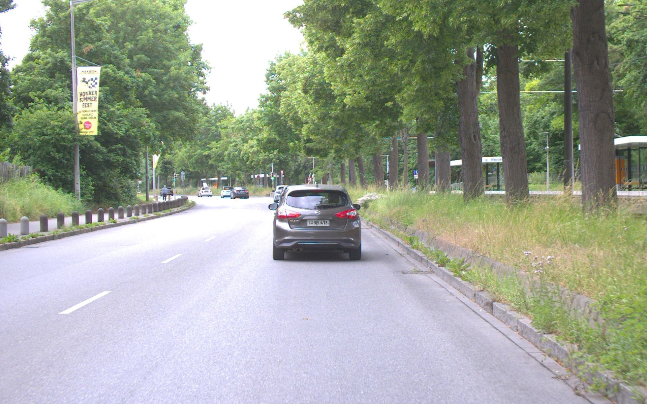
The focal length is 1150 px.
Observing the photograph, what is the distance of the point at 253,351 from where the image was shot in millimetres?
10485

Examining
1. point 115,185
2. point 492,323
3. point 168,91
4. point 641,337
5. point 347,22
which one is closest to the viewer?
point 641,337

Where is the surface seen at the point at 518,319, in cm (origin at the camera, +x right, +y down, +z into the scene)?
(210, 128, 1231)

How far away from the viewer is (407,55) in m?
25.5

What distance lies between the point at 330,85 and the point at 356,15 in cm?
2892

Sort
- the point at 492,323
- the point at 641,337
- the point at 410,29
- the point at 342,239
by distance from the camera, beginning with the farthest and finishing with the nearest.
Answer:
1. the point at 410,29
2. the point at 342,239
3. the point at 492,323
4. the point at 641,337

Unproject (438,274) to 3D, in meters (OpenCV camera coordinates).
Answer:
(2.02, 1.31, 19.80)

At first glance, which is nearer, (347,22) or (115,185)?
(347,22)

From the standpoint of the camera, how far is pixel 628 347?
8198 mm

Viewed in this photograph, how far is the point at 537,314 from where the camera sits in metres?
11.5

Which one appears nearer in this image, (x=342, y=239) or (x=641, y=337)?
(x=641, y=337)

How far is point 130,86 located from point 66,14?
5531 mm

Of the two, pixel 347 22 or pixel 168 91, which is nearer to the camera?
pixel 347 22

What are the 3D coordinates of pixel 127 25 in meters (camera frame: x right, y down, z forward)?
(-13.37, -11.88, 79.82)

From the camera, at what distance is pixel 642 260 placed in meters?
12.3

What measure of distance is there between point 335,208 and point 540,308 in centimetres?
1065

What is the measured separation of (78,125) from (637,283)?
171ft

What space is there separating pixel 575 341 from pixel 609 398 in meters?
1.11

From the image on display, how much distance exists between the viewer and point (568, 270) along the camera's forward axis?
1201 centimetres

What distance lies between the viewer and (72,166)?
60699 mm

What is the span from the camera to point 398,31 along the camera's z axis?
81.0 feet

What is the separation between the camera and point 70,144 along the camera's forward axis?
59.9 m

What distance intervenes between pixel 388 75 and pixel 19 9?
1937 centimetres
